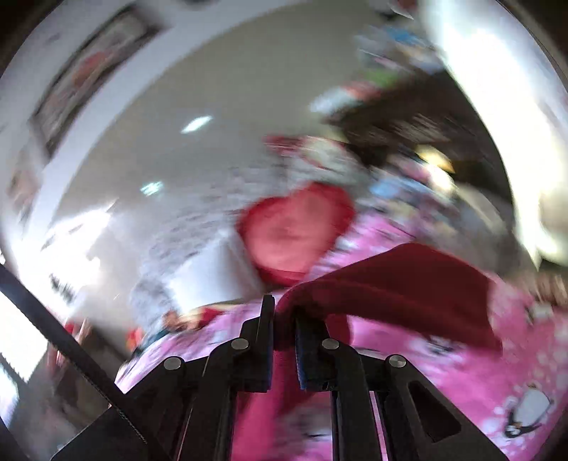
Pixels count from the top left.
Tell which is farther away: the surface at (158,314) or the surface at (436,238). the surface at (158,314)
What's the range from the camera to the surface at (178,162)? 102.0 centimetres
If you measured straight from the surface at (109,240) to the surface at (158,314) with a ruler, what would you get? 65.5 centimetres
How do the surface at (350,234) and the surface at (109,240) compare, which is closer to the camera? the surface at (350,234)
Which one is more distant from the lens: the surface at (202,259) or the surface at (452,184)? the surface at (202,259)
